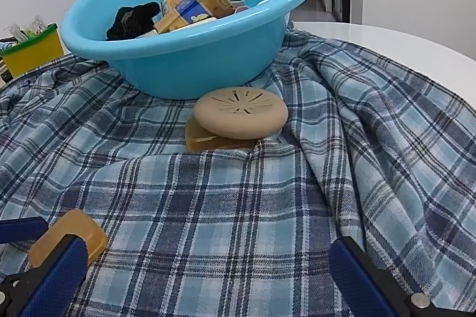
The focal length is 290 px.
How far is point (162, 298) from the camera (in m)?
0.161
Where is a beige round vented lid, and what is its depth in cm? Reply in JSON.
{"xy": [242, 112], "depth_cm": 22.7}
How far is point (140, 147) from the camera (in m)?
0.279
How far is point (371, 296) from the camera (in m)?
0.070
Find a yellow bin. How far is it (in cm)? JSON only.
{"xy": [41, 49], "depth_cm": 50.3}
